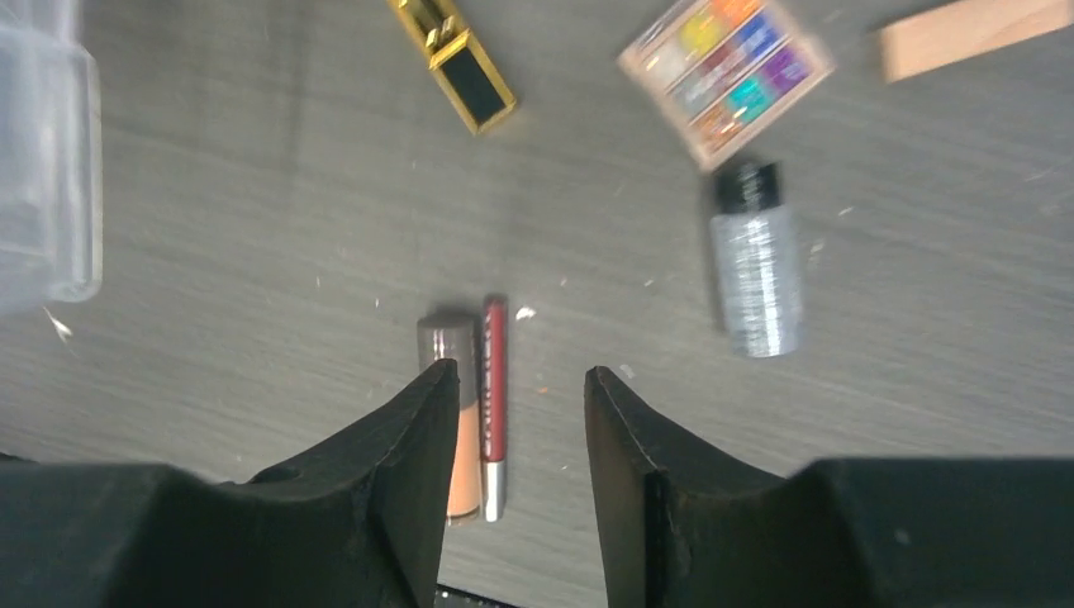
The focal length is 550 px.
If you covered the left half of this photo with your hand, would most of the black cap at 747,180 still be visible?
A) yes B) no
A
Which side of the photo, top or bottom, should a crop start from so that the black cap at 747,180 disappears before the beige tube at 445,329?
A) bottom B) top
B
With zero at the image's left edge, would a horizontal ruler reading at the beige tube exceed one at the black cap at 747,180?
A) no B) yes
A
